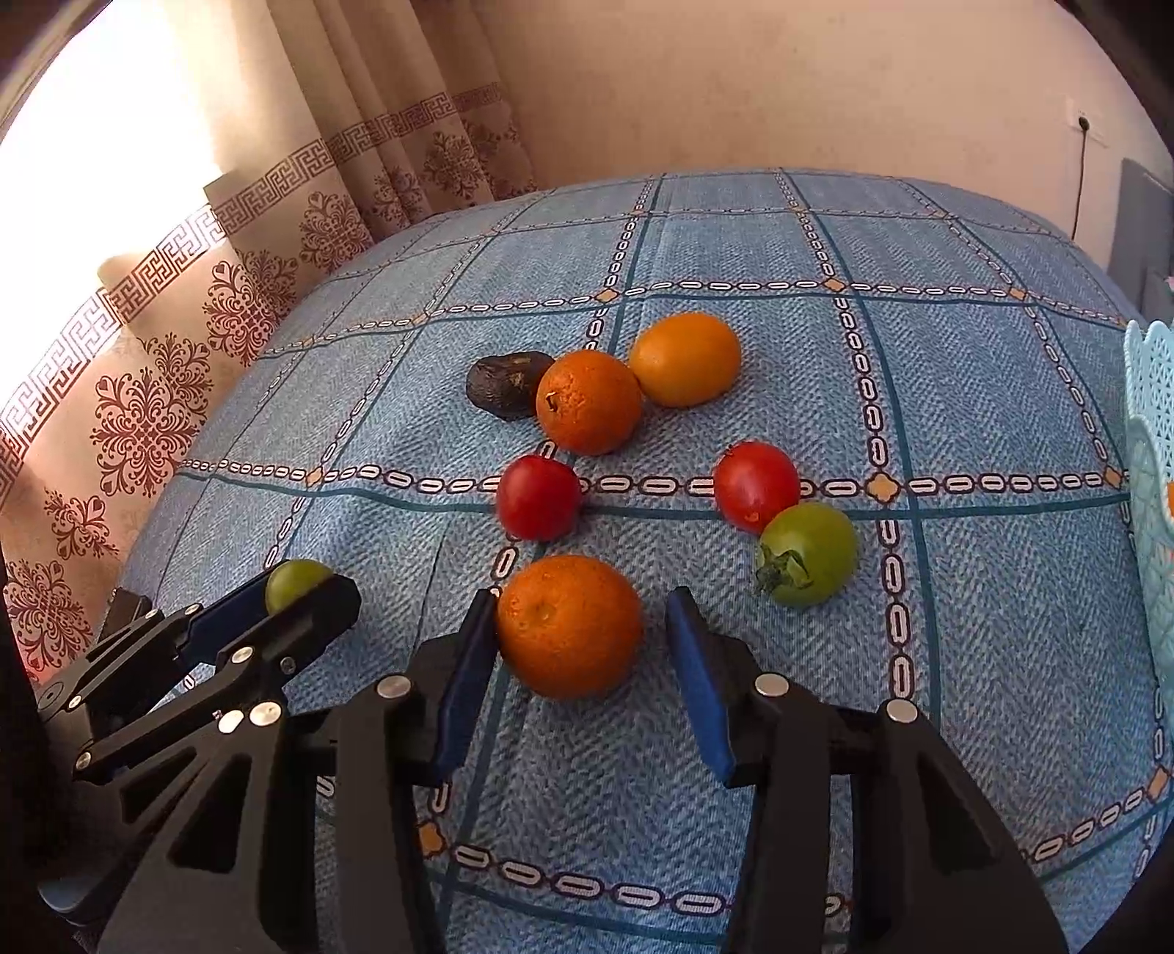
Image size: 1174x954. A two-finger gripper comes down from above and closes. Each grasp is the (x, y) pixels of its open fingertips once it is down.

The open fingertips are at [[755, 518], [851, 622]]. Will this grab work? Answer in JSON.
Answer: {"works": false, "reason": "blocked"}

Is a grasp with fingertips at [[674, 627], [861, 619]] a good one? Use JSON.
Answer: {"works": false, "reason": "slips"}

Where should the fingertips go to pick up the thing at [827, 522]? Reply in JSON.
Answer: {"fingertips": [[729, 563], [872, 572]]}

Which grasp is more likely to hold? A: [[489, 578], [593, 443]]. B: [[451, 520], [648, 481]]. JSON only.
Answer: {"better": "B", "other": "blocked"}

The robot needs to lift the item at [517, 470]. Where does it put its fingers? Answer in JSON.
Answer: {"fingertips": [[464, 528], [630, 483]]}

